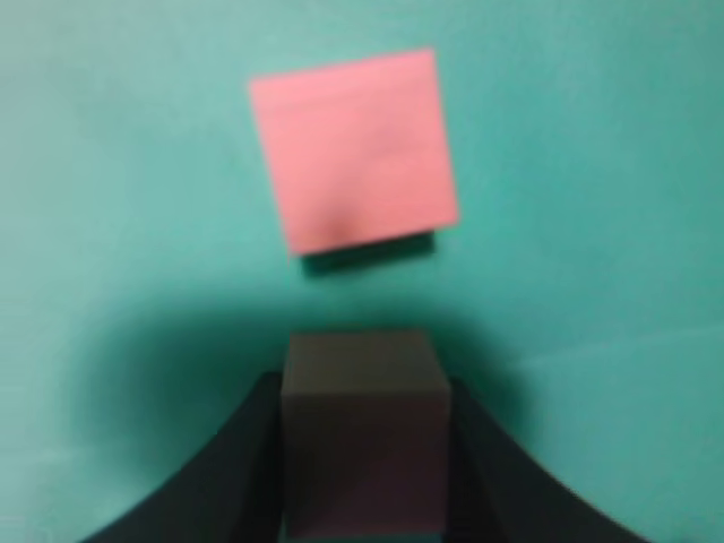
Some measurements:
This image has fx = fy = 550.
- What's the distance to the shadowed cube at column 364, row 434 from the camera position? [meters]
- Around 0.101 metres
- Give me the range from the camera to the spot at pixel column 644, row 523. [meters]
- Around 0.151 metres
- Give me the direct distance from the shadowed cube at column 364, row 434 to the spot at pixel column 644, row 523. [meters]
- Around 0.099 metres
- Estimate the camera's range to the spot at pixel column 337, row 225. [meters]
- Around 0.096 metres
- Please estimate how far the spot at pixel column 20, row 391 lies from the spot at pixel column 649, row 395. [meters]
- Around 0.149 metres
